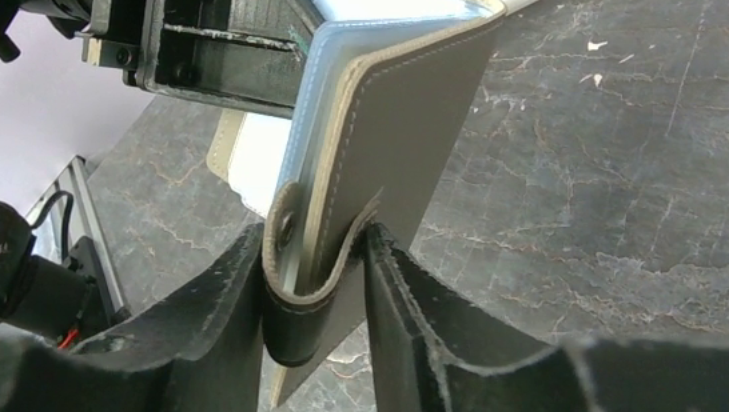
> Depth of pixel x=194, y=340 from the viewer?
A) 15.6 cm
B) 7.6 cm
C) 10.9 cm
B
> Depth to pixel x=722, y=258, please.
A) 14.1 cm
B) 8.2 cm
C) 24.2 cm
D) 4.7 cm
C
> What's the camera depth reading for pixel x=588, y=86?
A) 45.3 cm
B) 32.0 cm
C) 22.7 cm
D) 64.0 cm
B
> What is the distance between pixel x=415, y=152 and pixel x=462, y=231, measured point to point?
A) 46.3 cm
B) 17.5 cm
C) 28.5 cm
B
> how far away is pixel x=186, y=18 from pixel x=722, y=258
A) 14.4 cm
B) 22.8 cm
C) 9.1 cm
B
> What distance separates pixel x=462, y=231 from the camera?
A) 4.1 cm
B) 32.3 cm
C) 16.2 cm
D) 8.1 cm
B
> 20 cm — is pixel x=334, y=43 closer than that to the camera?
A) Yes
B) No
A
